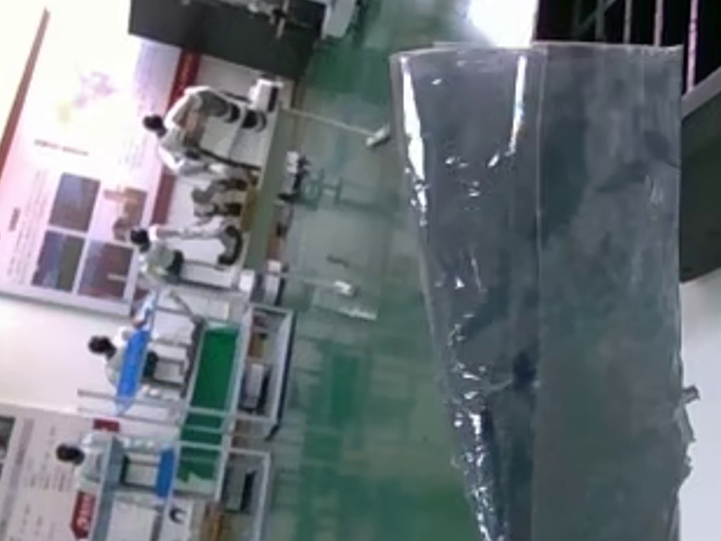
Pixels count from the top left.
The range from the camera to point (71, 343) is 672.7 cm.
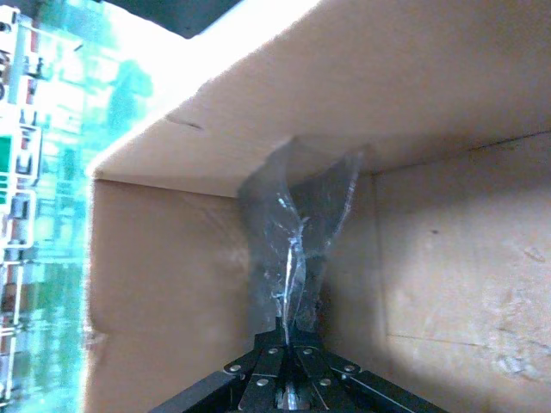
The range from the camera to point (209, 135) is 17.4 cm.
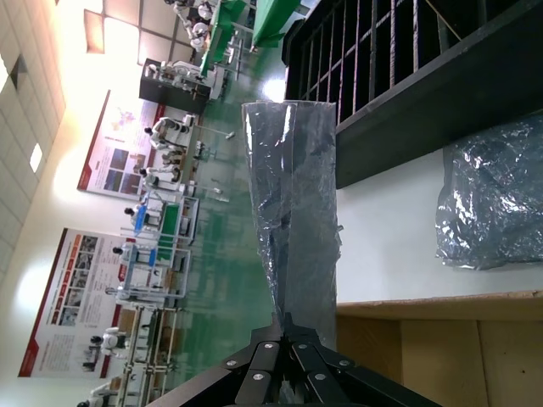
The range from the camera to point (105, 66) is 693.5 cm.
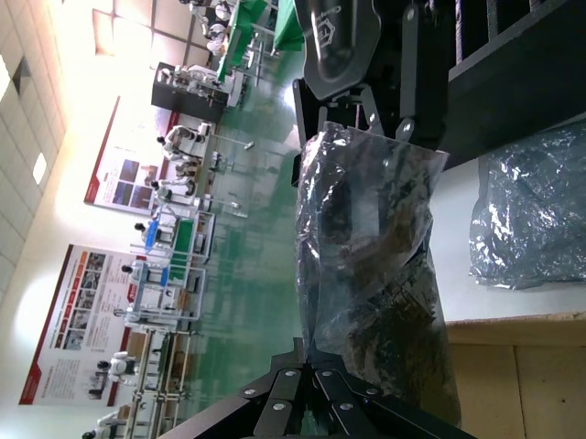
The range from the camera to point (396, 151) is 15.4 cm.
